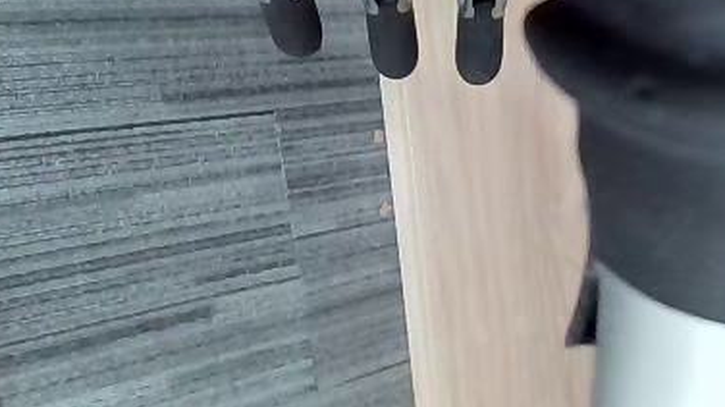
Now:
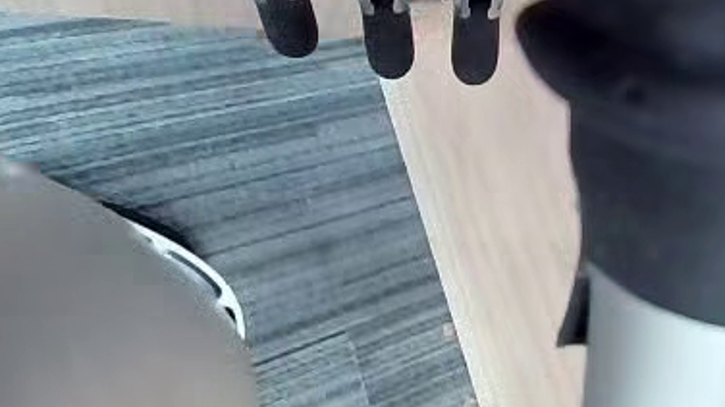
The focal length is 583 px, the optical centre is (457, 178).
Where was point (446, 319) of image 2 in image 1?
[378, 125]
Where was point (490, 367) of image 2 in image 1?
[413, 175]
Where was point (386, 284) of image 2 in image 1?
[323, 75]
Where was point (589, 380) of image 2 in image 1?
on the gripper
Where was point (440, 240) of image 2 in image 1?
hidden
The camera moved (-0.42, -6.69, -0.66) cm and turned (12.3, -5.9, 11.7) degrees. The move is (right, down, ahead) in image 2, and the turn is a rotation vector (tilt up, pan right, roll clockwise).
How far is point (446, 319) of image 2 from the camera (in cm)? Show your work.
Same point in image 1: (378, 125)
Lens distortion: small
Corrected for the turn = (378, 125) rotated by (-12.3, 5.9, -11.7) degrees = (442, 261)
Shift in y = 261 - 319 = -58 px
Pixels from centre = 261 - 178 = 83 px
Depth = (focal length × move down - pixels from centre × move ahead) / shift = (583 × (-6.69) - 83 × (-0.66)) / (-58) = (-3900.27 - (-54.78)) / (-58) = -3845.49 / (-58) = 66.3 cm
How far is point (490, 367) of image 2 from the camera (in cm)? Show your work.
Same point in image 1: (413, 175)
Lens distortion: small
Corrected for the turn = (413, 175) rotated by (-12.3, 5.9, -11.7) degrees = (486, 304)
Shift in y = 304 - 367 = -63 px
Pixels from centre = 304 - 178 = 126 px
Depth = (focal length × move down - pixels from centre × move ahead) / shift = (583 × (-6.69) - 126 × (-0.66)) / (-63) = (-3900.27 - (-83.16)) / (-63) = -3817.11 / (-63) = 60.6 cm
